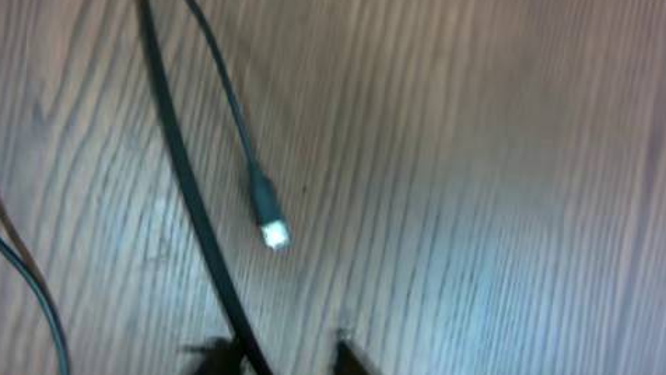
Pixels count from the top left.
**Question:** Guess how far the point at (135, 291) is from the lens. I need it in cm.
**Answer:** 24.9

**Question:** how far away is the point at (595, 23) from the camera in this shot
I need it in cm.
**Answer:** 30.1

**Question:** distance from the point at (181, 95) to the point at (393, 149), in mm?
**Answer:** 128

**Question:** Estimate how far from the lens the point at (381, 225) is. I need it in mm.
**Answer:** 277

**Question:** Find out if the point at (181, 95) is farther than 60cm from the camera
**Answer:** No.

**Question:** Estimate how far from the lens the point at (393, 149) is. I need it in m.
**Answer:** 0.277

